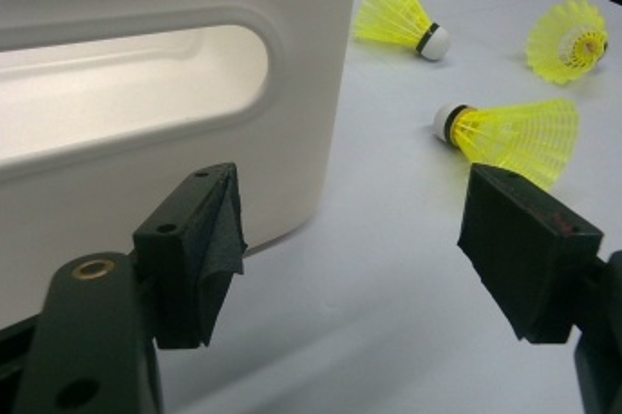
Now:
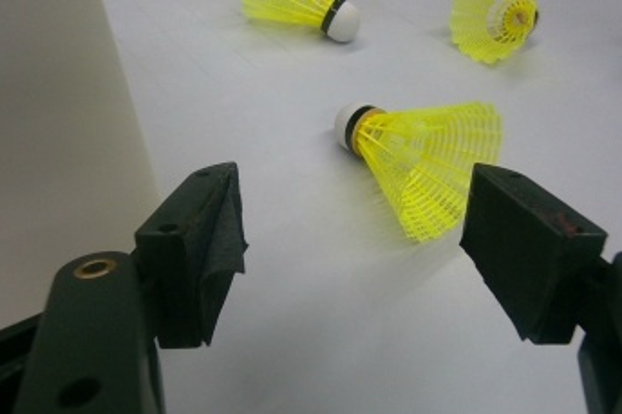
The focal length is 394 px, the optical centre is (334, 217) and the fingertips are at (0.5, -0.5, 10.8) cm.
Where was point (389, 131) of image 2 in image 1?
[482, 125]
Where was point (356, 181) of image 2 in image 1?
[451, 164]
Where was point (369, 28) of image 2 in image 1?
[456, 50]
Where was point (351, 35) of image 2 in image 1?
[441, 55]
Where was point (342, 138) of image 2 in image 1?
[441, 130]
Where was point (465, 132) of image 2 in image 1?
[546, 128]
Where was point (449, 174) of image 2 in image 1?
[528, 163]
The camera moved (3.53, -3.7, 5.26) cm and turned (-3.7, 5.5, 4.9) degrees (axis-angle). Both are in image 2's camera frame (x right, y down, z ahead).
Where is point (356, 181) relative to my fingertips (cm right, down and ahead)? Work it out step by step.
Same point in image 1: (451, 164)
Lens distortion: small
With the camera's turn undone = (451, 164) rotated by (3.7, -5.5, -4.9) degrees = (406, 131)
Disparity in x = 406 − 356 = 50 px
Pixels from centre = 406 − 334 = 72 px
Depth = (focal length × move right − pixels from centre × move ahead) / disparity = (394 × 3.53 − 72 × 5.26) / 50 = (1390.82 − 378.72) / 50 = 1012.1 / 50 = 20.2 cm
Right of the camera = (x − centre x) × depth / focal length = (356 − 334) × 20.2 / 394 = 1.1 cm
Down from the camera = (y − centre y) × depth / focal length = (181 − 217) × 20.2 / 394 = -1.8 cm
From the fingertips = (right, down, depth) − fingertips = (1.1, -1.8, 20.2) − (0.5, -0.5, 10.8) = (0.6, -1.3, 9.4) cm
If I closed now, would that point be between the fingertips? no
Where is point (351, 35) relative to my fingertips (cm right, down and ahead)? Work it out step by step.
Same point in image 1: (441, 55)
Lens distortion: small
With the camera's turn undone = (441, 55) rotated by (3.7, -5.5, -4.9) degrees = (389, 21)
Disparity in x = 389 − 351 = 38 px
Pixels from centre = 389 − 334 = 55 px
Depth = (focal length × move right − pixels from centre × move ahead) / disparity = (394 × 3.53 − 55 × 5.26) / 38 = (1390.82 − 289.3) / 38 = 1101.52 / 38 = 29.0 cm
Right of the camera ≈ 1.2 cm
Down from the camera ≈ -13.5 cm
From the fingertips = (right, down, depth) − fingertips = (1.2, -13.5, 29.0) − (0.5, -0.5, 10.8) = (0.7, -13.0, 18.2) cm
If I closed now, would that point be between the fingertips? no
